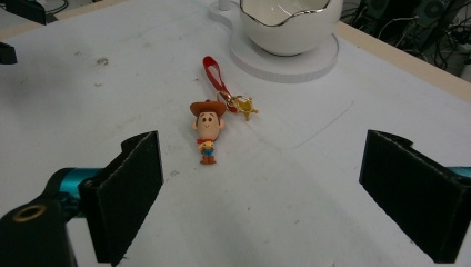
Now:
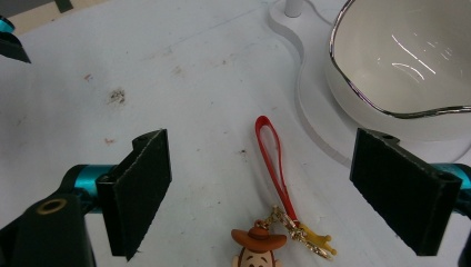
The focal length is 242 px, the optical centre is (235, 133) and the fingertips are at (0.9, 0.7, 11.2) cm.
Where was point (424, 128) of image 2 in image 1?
[302, 32]
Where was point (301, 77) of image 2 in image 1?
[231, 37]
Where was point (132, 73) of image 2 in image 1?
[113, 49]
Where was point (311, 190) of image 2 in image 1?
[243, 93]
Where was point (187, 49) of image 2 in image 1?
[153, 33]
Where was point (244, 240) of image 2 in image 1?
[198, 107]
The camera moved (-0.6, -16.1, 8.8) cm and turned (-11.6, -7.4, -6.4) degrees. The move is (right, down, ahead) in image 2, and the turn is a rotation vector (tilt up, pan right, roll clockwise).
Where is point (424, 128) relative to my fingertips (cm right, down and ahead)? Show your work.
In image 1: (302, 32)
Lens distortion: small
With the camera's turn undone = (302, 32) rotated by (11.6, 7.4, 6.4) degrees = (363, -27)
Disparity in y = -27 - 128 = -155 px
Pixels from centre = -27 - 133 = -160 px
Depth = (focal length * move down - pixels from centre * move ahead) / disparity = (242 * (-16.1) - (-160) * 8.8) / (-155) = (-3896.2 - (-1408)) / (-155) = -2488.2 / (-155) = 16.1 cm
Right of the camera = (x - centre x) * depth / focal length = (424 - 235) * 16.1 / 242 = 12.6 cm
Down from the camera = (y - centre y) * depth / focal length = (128 - 133) * 16.1 / 242 = -0.3 cm
From the fingertips = (right, down, depth) - fingertips = (12.6, -0.3, 16.1) - (0.9, 0.7, 11.2) = (11.7, -1.0, 4.9) cm
If I closed now, would that point be between the fingertips? no
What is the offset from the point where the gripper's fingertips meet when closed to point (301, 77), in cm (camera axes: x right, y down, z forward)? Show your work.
In image 1: (231, 37)
Lens distortion: small
With the camera's turn undone = (231, 37) rotated by (11.6, 7.4, 6.4) degrees = (279, -25)
Disparity in y = -25 - 77 = -102 px
Pixels from centre = -25 - 133 = -158 px
Depth = (focal length * move down - pixels from centre * move ahead) / disparity = (242 * (-16.1) - (-158) * 8.8) / (-102) = (-3896.2 - (-1390.4)) / (-102) = -2505.8 / (-102) = 24.6 cm
Right of the camera = (x - centre x) * depth / focal length = (301 - 235) * 24.6 / 242 = 6.7 cm
Down from the camera = (y - centre y) * depth / focal length = (77 - 133) * 24.6 / 242 = -5.7 cm
From the fingertips = (right, down, depth) - fingertips = (6.7, -5.7, 24.6) - (0.9, 0.7, 11.2) = (5.8, -6.4, 13.4) cm
If I closed now, would that point be between the fingertips? no
